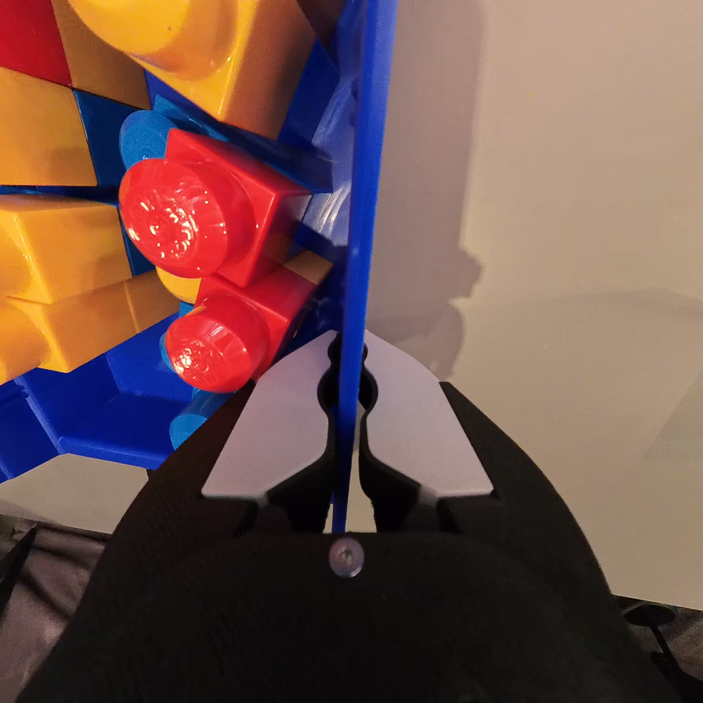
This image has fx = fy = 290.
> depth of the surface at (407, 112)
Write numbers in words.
one hundred twenty-eight millimetres
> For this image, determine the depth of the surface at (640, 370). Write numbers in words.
one hundred sixty-eight millimetres
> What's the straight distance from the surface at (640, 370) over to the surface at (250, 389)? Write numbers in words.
two hundred ten millimetres
